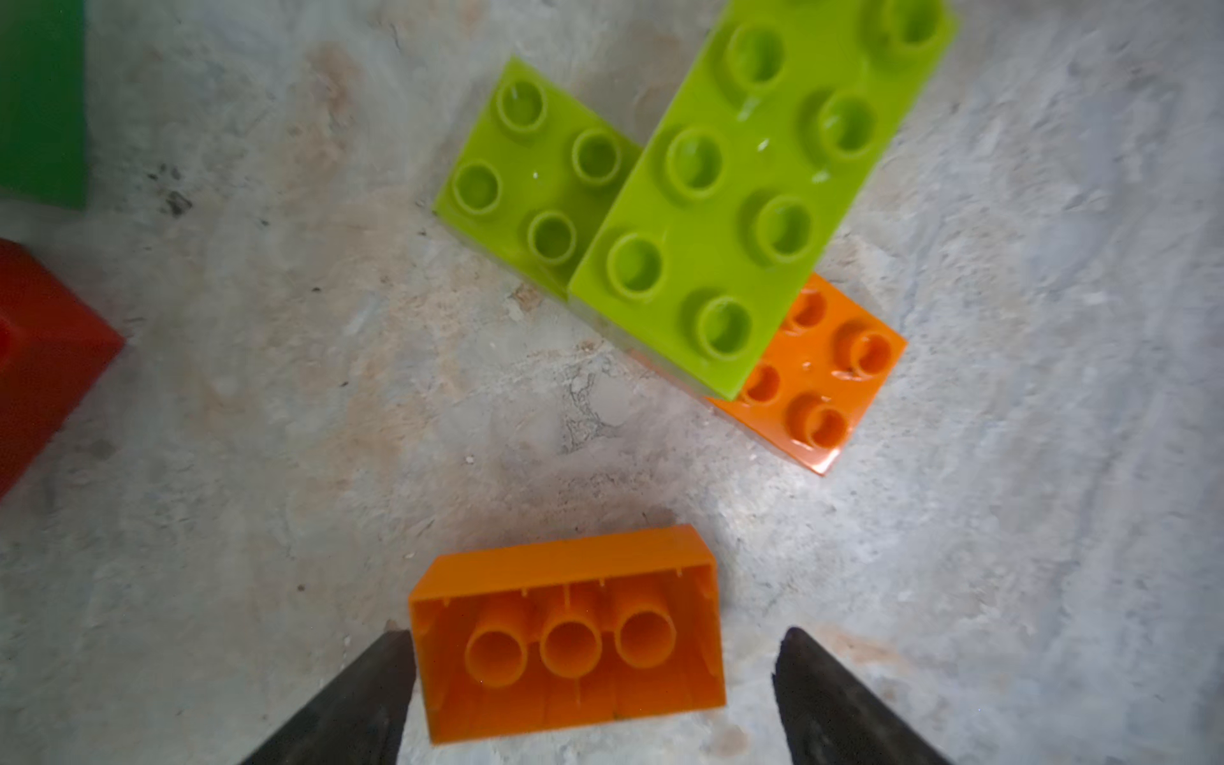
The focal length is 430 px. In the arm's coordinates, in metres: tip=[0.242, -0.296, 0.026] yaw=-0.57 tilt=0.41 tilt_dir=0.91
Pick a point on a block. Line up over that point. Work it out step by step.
Block: at (558, 633)
Where the gripper would land: (595, 642)
Gap right in the image ≈ -0.008 m
Gap up in the image ≈ 0.005 m
Image right, in the arm's axes = (cos(yaw), sin(yaw)) = (cos(-0.57), sin(-0.57)) = (0.842, -0.540)
Image up, in the arm's axes = (-sin(yaw), cos(yaw)) = (0.540, 0.842)
Move = gap right · image right + gap up · image up = -0.008 · (0.842, -0.540) + 0.005 · (0.540, 0.842) = (-0.004, 0.009) m
Goal = tip + move = (0.242, -0.296) + (-0.004, 0.009) = (0.238, -0.287) m
Distance to move = √((-0.004)² + 0.009²) = 0.010 m
Lined up before moving (within 0.02 m)? 0.010 < 0.02, so yes
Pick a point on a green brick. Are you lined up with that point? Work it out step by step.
Green brick: at (542, 168)
Where the gripper would land: (595, 642)
Gap right in the image ≈ -0.010 m
Gap up in the image ≈ 0.096 m
Image right, in the arm's axes = (cos(yaw), sin(yaw)) = (cos(-0.57), sin(-0.57)) = (0.842, -0.540)
Image up, in the arm's axes = (-sin(yaw), cos(yaw)) = (0.540, 0.842)
Move = gap right · image right + gap up · image up = -0.010 · (0.842, -0.540) + 0.096 · (0.540, 0.842) = (0.043, 0.086) m
Goal = tip + move = (0.242, -0.296) + (0.043, 0.086) = (0.285, -0.210) m
Distance to move = √(0.043² + 0.086²) = 0.096 m
Lined up (within 0.02 m)? 0.096 ≥ 0.02, so no
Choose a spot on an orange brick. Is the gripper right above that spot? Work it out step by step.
Orange brick: at (830, 357)
Where the gripper would land: (595, 642)
Gap right in the image ≈ 0.056 m
Gap up in the image ≈ 0.059 m
Image right, in the arm's axes = (cos(yaw), sin(yaw)) = (cos(-0.57), sin(-0.57)) = (0.842, -0.540)
Image up, in the arm's axes = (-sin(yaw), cos(yaw)) = (0.540, 0.842)
Move = gap right · image right + gap up · image up = 0.056 · (0.842, -0.540) + 0.059 · (0.540, 0.842) = (0.079, 0.019) m
Goal = tip + move = (0.242, -0.296) + (0.079, 0.019) = (0.321, -0.277) m
Distance to move = √(0.079² + 0.019²) = 0.081 m
Lined up (within 0.02 m)? 0.081 ≥ 0.02, so no
